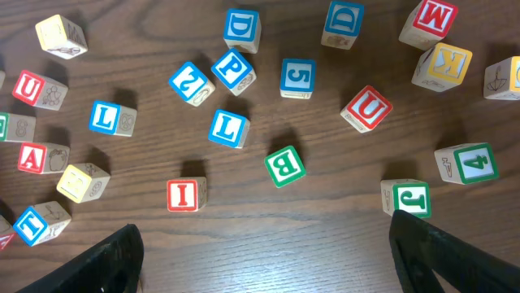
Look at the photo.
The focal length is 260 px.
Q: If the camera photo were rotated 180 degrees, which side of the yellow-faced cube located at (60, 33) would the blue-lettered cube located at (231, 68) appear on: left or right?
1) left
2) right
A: 1
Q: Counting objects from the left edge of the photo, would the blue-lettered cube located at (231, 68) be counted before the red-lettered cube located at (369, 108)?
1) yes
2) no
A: 1
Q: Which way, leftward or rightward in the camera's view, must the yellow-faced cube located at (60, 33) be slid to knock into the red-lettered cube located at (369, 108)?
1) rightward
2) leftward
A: 1
